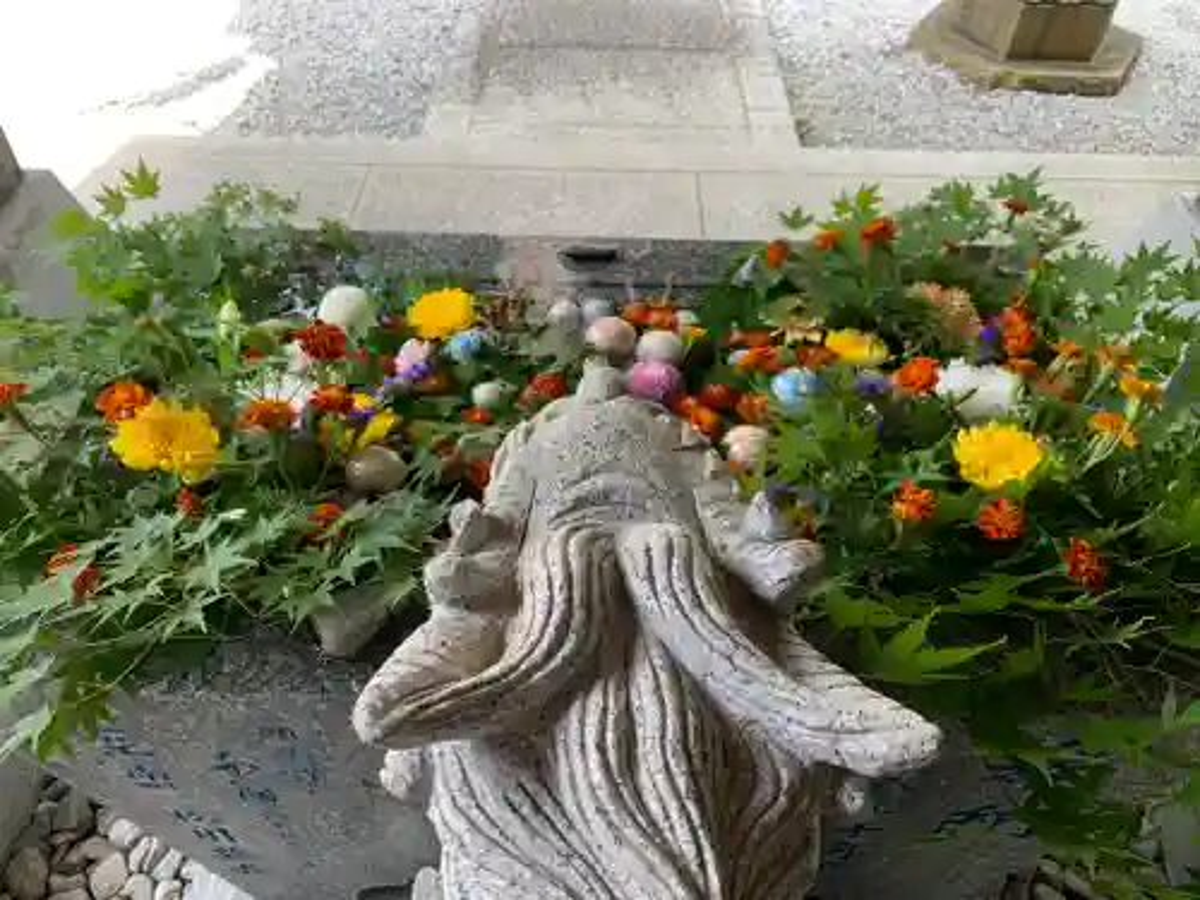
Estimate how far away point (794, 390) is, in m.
1.152
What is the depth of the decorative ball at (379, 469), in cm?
107.9
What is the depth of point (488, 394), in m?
1.208
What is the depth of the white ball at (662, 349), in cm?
128.6
